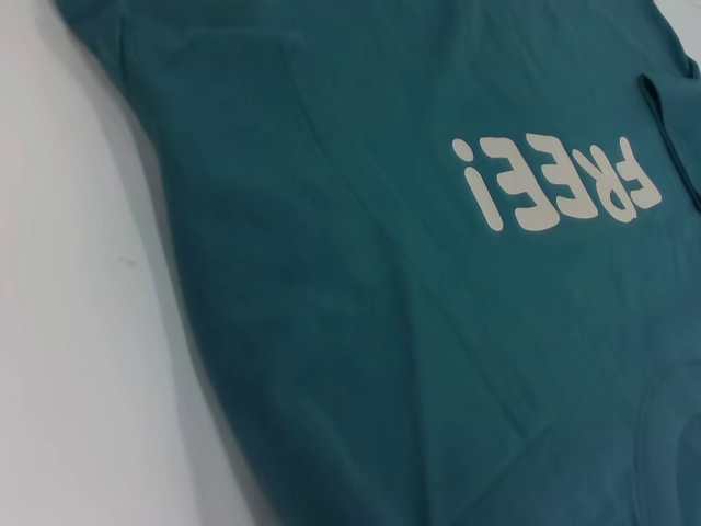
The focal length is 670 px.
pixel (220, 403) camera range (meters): 0.196
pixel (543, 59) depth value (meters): 0.409
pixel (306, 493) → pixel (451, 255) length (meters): 0.121
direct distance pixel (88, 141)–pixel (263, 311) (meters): 0.078
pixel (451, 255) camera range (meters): 0.272
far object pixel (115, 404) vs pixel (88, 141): pixel (88, 141)
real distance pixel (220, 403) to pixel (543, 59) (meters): 0.313
